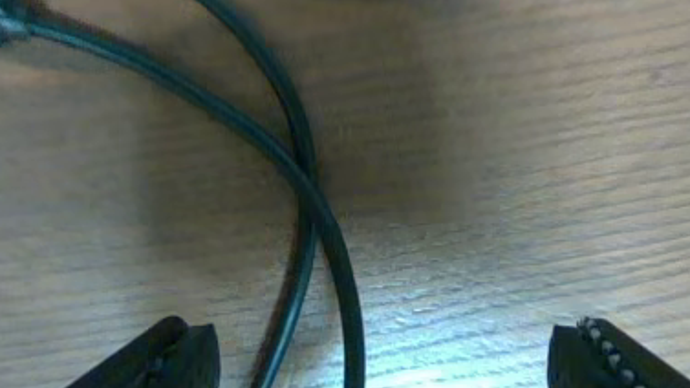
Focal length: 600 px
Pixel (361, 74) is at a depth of 14 cm.
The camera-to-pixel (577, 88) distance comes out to 15 cm.
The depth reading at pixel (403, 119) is 15 cm.
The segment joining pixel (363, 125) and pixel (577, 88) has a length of 6 cm.
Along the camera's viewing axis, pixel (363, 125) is 15 cm out.
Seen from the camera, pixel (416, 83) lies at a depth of 15 cm.
